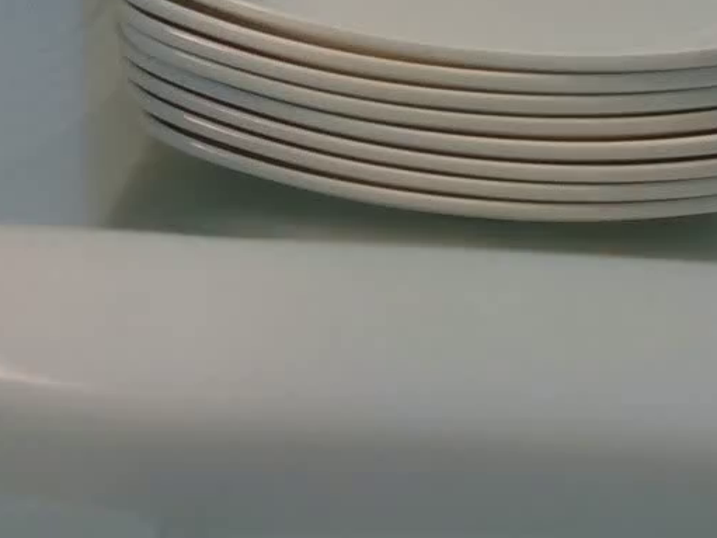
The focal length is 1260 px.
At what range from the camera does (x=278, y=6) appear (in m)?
0.374

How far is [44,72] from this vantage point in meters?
0.393

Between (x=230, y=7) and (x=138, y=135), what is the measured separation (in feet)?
0.294

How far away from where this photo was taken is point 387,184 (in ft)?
1.279

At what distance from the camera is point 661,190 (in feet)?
1.229

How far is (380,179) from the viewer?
1.273 ft

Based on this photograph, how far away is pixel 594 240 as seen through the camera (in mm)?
405

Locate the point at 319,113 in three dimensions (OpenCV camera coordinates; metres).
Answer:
(-0.011, -0.046, 0.381)

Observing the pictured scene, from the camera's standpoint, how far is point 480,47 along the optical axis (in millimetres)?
353

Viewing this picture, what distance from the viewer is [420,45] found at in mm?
357

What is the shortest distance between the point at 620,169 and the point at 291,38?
4.08 inches

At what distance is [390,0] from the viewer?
386 millimetres

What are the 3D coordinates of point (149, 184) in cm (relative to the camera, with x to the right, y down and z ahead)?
(-7.1, -2.9, 44.6)

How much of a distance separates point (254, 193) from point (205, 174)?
0.78 inches

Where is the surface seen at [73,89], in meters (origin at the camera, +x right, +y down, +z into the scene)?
(-0.088, -0.056, 0.413)
